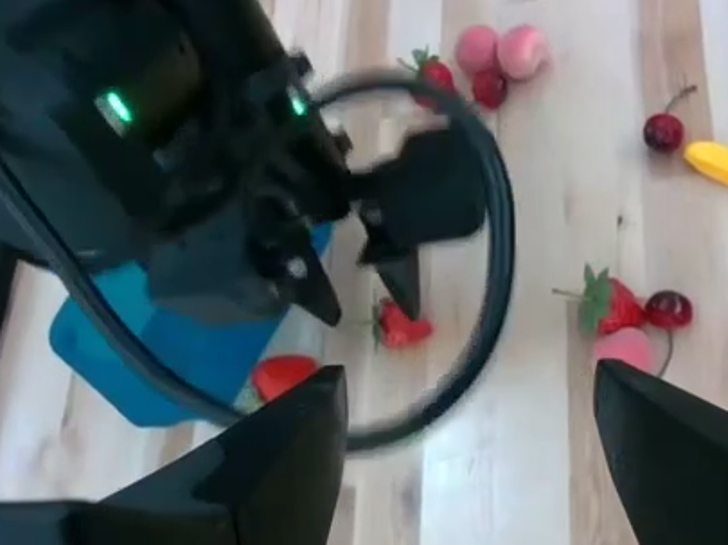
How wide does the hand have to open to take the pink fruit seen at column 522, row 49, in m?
Around 0.033 metres
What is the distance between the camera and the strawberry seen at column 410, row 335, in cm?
Around 36.6 centimetres
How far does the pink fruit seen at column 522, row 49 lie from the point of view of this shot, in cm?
Around 38.3 centimetres
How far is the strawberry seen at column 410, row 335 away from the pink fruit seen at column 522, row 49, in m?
Around 0.202 metres
